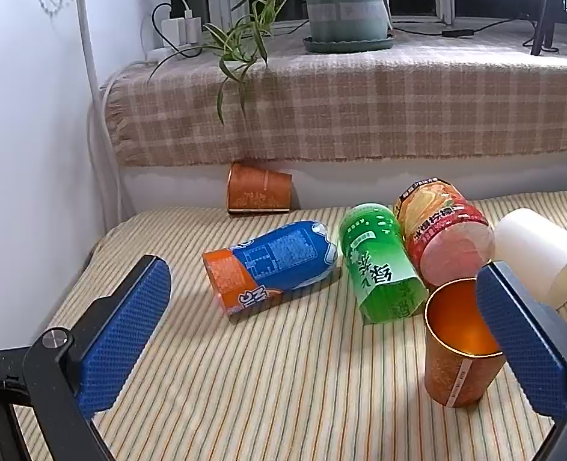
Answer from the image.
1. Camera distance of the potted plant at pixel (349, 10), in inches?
17.8in
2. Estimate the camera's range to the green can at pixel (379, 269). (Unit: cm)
30.6cm
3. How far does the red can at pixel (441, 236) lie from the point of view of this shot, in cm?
30.9cm
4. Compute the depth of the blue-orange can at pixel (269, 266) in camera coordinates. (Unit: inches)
13.4in
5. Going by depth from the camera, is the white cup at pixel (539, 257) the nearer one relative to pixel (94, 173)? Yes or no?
Yes
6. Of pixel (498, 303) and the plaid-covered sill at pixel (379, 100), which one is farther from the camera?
The plaid-covered sill at pixel (379, 100)
